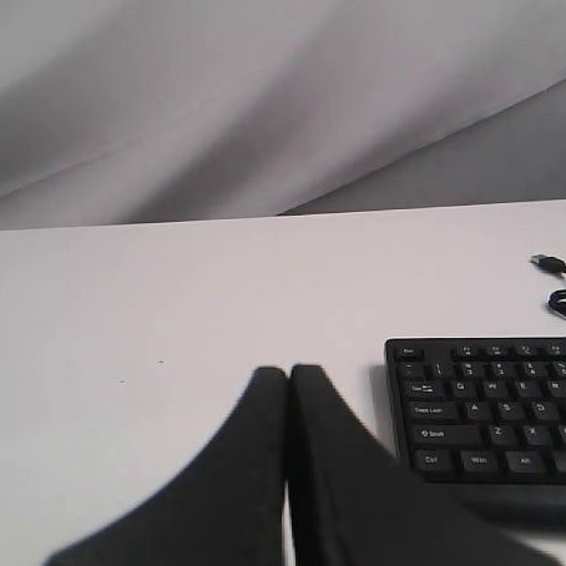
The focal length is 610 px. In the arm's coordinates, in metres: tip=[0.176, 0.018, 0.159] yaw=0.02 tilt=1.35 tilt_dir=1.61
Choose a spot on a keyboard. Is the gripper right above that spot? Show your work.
Keyboard: at (541, 433)
Spot straight below the gripper: below the image
Error right in the image ~ 0.131 m
Error up in the image ~ 0.155 m
Image right, in the arm's axes = (cos(yaw), sin(yaw)) = (cos(0.02), sin(0.02)) = (1.000, 0.020)
Image up, in the arm's axes = (-sin(yaw), cos(yaw)) = (-0.020, 1.000)
Move = error right * image right + error up * image up = 0.131 * (1.000, 0.020) + 0.155 * (-0.020, 1.000) = (0.128, 0.158) m
Target = tip + move = (0.176, 0.018) + (0.128, 0.158) = (0.304, 0.176) m
Distance to move = sqrt(0.128**2 + 0.158**2) = 0.203 m
Lined up (within 0.02 m)? 0.203 >= 0.02, so no
